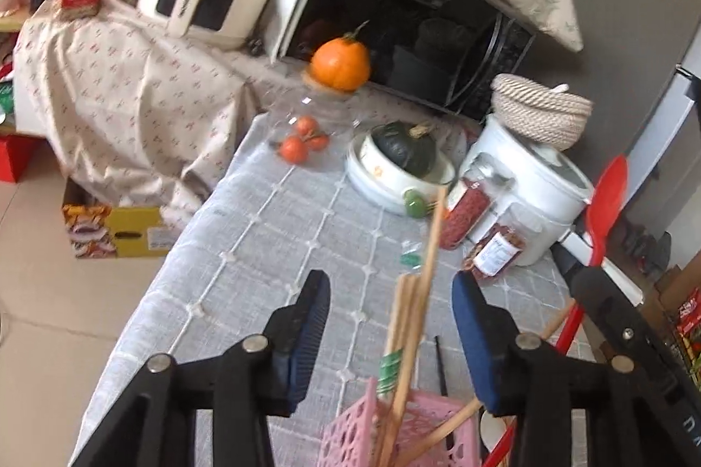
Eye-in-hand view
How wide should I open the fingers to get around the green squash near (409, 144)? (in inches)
3.7 in
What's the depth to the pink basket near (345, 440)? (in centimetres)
15.5 cm
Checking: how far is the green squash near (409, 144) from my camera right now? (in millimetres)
476 mm
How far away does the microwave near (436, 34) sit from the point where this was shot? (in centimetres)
53.5 cm
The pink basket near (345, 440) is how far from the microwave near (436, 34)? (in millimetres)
581 mm
